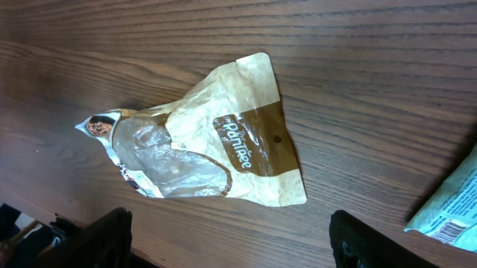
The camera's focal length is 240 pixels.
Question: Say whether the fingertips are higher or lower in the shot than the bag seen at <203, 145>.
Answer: Lower.

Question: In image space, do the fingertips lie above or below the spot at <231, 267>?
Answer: Above.

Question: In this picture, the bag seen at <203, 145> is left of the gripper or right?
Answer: Left.

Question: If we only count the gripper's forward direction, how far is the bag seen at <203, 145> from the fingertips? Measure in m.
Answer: Around 0.13 m.

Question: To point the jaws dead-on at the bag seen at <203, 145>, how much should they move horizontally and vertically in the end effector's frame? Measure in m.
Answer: Left: 0.03 m, down: 0.04 m.

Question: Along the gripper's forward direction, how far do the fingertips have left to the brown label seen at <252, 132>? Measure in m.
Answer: Around 0.13 m.

